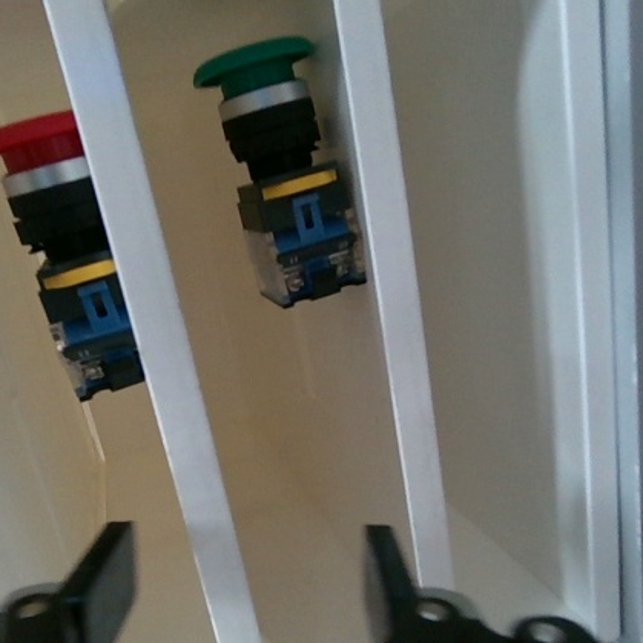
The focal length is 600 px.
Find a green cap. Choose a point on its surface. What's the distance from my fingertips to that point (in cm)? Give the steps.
Where the fingertips would meet: pixel (246, 572), depth ≈ 16.4 cm
Green cap: pixel (257, 65), depth ≈ 17.4 cm
Ahead = object depth − fingertip depth = 17.4 − 16.4 = 1.0 cm
Right of the fingertips ≈ 0.2 cm
Down from the fingertips ≈ -14.5 cm
Distance = √(ahead² + right² + down²) = √(1.0² + 0.2² + (-14.5)²) = 14.5 cm
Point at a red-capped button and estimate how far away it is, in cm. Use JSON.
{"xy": [45, 140], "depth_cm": 15.6}
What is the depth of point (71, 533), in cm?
27.8
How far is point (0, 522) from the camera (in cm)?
18.2
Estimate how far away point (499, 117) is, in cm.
20.9
